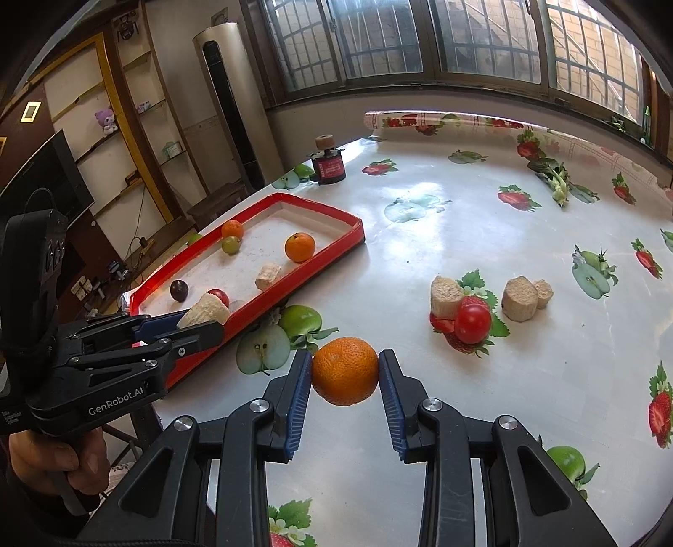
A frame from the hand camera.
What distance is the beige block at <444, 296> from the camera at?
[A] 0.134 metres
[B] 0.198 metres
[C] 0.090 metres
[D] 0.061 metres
B
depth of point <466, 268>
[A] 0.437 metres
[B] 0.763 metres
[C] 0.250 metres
C
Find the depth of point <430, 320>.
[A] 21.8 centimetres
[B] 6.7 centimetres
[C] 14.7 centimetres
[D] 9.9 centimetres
A
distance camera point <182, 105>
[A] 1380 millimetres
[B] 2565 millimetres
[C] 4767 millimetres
A
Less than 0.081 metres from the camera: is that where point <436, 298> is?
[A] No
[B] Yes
A
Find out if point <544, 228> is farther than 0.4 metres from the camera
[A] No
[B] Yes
A
